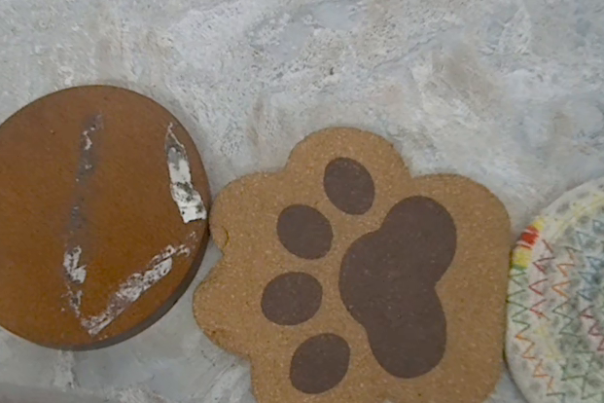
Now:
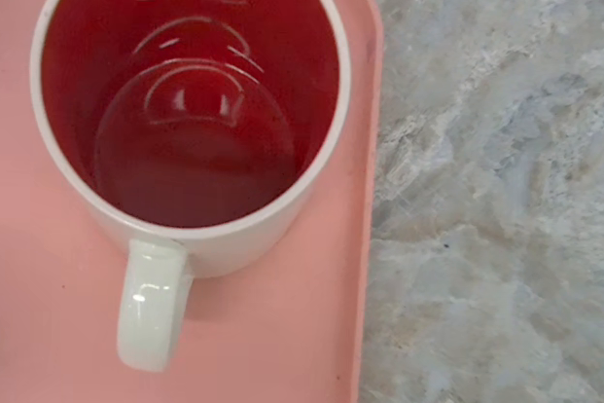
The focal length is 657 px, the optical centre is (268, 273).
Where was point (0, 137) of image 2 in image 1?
out of view
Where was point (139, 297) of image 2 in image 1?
out of view
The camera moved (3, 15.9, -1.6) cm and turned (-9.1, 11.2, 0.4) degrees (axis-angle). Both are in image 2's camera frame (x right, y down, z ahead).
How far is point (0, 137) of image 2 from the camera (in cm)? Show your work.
In image 1: out of view, so can't triangulate
Depth ~ 25.2 cm
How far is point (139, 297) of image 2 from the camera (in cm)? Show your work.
In image 1: out of view, so can't triangulate
Depth ~ 18.2 cm
